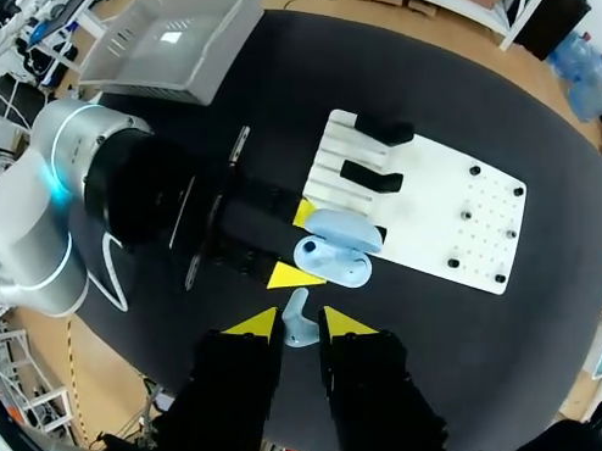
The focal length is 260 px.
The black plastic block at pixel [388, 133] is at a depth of 27.2 cm.
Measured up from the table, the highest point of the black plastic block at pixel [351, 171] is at 4.6 cm.
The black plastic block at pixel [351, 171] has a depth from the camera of 27.4 cm.
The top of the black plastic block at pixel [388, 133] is 4.4 cm above the table.
